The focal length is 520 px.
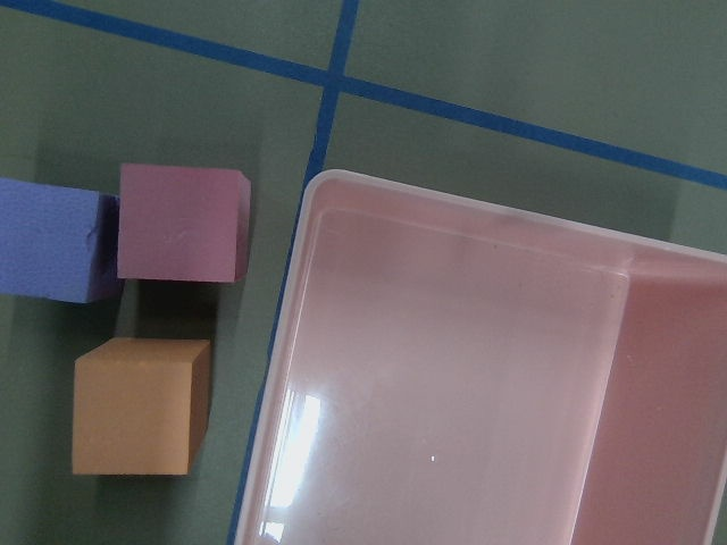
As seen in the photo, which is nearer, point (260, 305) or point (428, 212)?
point (428, 212)

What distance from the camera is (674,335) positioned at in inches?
12.75

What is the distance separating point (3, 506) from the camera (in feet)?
1.082

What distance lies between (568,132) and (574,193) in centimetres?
4.2

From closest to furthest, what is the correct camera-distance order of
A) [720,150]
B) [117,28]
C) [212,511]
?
[117,28] < [212,511] < [720,150]

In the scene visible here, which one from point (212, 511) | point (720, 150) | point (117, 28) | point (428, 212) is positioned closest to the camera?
point (428, 212)

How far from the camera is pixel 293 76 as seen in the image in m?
0.332

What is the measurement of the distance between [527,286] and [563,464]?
0.130 m

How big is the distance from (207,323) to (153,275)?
0.231ft

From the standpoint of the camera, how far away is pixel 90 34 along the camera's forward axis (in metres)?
0.316

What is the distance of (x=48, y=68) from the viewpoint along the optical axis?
12.41 inches

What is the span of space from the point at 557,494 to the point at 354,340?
0.602 feet

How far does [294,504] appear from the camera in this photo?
350 millimetres

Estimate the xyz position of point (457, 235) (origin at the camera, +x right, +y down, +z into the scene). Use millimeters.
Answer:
(62, -23, 350)

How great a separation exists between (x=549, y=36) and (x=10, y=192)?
1.099 feet

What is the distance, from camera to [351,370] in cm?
34.8

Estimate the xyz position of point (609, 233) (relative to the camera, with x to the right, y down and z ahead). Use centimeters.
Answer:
(12.1, -1.8, 25.8)

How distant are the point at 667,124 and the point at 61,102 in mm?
397

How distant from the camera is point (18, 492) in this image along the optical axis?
1.083 ft

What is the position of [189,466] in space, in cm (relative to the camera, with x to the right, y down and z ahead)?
(-9.6, 10.7, 28.8)

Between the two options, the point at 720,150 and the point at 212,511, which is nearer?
the point at 212,511

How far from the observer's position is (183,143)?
0.327 m

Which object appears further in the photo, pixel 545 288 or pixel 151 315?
pixel 545 288
